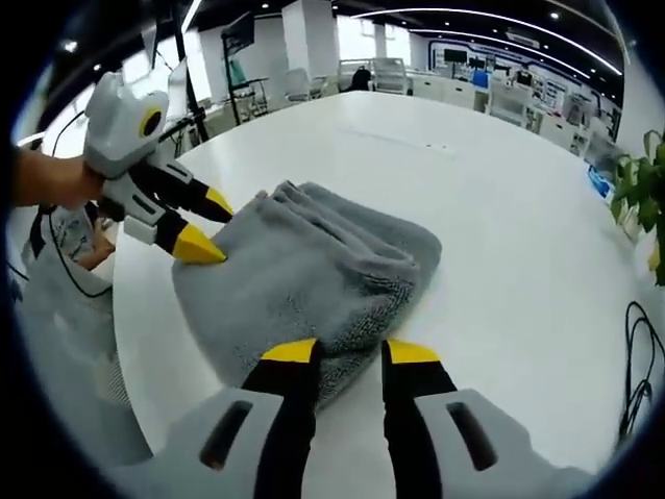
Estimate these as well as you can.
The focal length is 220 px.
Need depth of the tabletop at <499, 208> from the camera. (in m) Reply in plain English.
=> In this image, the depth of the tabletop at <499, 208> is roughly 0.225 m.
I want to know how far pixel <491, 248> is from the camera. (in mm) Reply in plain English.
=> Relative to the camera, pixel <491, 248> sits at a depth of 187 mm.
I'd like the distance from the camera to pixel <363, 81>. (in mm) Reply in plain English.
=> From where the picture was taken, pixel <363, 81> is about 2080 mm away.
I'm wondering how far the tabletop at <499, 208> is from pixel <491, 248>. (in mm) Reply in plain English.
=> The tabletop at <499, 208> lies at a distance from pixel <491, 248> of about 84 mm.
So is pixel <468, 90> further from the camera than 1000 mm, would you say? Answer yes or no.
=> Yes.
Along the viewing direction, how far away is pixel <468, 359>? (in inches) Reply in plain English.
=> Seen from the camera, pixel <468, 359> lies at a depth of 4.9 in.
